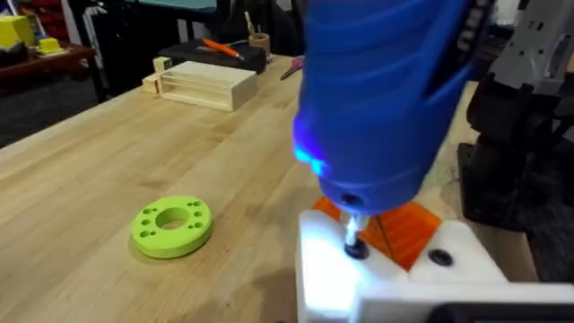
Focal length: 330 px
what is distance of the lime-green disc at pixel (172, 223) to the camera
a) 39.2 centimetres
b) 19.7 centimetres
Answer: a
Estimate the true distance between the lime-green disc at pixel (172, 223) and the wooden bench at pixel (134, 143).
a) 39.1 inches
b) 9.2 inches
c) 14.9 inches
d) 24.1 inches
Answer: b
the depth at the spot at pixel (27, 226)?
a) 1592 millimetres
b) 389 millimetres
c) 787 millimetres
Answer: b
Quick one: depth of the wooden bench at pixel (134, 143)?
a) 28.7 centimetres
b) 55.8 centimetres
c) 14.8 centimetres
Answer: b
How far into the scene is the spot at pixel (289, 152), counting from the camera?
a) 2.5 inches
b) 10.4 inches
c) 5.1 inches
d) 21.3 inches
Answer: d
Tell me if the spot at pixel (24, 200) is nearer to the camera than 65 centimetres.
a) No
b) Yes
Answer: b
